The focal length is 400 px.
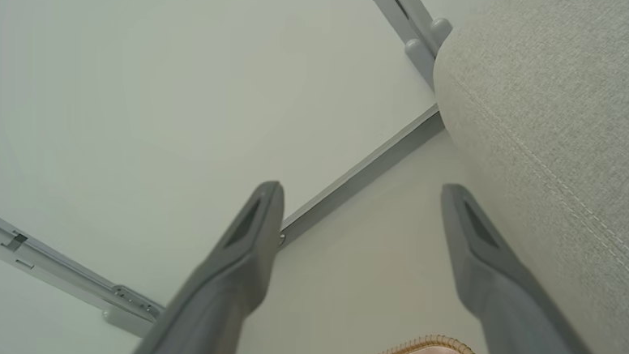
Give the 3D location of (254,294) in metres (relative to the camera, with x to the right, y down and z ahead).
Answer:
(-0.013, 0.026, 0.089)

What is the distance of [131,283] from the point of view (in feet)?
3.604

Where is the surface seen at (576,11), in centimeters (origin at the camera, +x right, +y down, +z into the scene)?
(21.5, -13.6, 30.2)

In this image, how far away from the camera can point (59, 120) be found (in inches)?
33.36

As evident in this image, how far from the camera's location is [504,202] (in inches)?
13.29

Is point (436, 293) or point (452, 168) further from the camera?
point (452, 168)

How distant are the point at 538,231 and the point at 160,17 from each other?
73.6 centimetres

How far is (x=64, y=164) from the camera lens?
900 millimetres

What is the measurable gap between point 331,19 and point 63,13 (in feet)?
1.616

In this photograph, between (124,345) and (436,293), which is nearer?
(436,293)

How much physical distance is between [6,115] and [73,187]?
196 mm

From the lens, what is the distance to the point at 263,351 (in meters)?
0.897

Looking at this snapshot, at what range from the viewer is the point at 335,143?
0.920 meters

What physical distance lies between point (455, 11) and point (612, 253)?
681mm

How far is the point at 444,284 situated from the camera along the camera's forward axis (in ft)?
2.161

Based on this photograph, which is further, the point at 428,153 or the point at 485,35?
the point at 428,153

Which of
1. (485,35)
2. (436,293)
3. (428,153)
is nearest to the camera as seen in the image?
(485,35)

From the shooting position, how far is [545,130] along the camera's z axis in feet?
0.906

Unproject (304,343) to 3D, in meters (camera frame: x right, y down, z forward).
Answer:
(-0.018, 0.336, 0.815)

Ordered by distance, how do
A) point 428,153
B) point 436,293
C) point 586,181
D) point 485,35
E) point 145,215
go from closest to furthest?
point 586,181 → point 485,35 → point 436,293 → point 428,153 → point 145,215

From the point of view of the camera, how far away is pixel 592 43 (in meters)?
0.271

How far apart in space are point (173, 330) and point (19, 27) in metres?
0.901

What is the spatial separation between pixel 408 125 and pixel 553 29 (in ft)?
1.947
